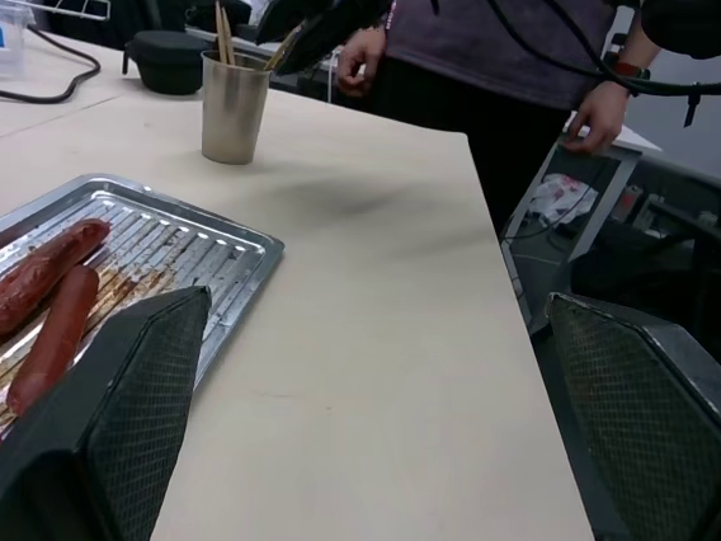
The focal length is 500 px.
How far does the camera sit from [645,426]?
0.238ft

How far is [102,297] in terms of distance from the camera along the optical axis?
254mm

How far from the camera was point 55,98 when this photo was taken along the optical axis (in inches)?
19.39

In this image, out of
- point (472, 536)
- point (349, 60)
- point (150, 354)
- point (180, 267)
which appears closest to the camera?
point (150, 354)

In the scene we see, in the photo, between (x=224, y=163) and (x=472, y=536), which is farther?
(x=224, y=163)

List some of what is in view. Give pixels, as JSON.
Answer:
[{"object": "person", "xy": [498, 34]}]

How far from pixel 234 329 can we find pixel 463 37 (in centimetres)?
75.2

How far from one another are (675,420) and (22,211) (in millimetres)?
331

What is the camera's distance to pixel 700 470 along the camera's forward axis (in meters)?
0.063

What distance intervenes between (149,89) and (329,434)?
0.555m

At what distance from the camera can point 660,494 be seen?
6.9 centimetres

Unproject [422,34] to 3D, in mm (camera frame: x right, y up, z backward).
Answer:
(104, 402, -851)

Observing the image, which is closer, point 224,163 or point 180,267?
point 180,267

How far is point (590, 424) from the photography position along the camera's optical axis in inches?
3.45

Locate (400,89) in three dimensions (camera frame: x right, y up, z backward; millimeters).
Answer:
(71, 329, -909)

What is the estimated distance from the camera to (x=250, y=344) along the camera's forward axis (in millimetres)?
259

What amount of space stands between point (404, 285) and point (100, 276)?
19.4 centimetres

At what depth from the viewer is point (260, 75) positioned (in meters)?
0.421
